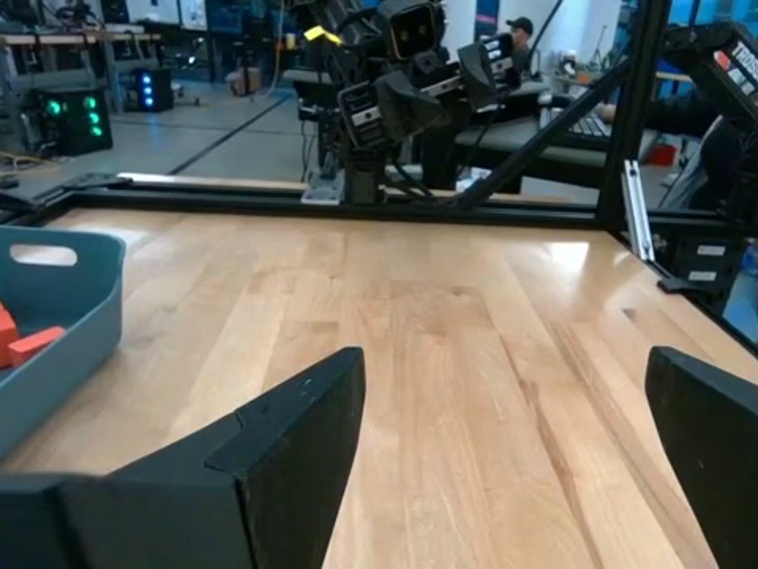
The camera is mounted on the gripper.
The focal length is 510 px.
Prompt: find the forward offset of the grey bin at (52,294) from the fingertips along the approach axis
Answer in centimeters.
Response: approximately 26.3 centimeters

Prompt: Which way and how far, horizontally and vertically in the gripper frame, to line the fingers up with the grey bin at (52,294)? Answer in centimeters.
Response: left 31.8 centimeters, down 8.0 centimeters

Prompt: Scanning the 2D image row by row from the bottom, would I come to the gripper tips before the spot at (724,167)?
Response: yes

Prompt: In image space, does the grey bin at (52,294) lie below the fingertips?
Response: no

